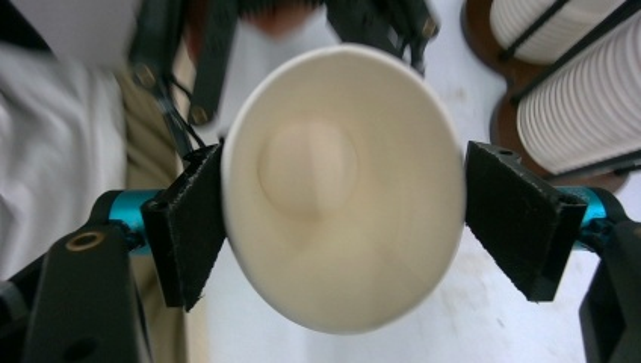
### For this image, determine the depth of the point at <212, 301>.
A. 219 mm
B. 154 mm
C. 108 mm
A.

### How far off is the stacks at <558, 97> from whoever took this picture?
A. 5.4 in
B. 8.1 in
B.

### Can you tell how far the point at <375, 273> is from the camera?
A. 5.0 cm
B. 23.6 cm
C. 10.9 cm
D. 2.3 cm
C.

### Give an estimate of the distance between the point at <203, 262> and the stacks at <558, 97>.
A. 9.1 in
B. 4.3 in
A.

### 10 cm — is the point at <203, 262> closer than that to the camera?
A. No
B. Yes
B.

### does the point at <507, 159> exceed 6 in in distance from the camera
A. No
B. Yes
A.

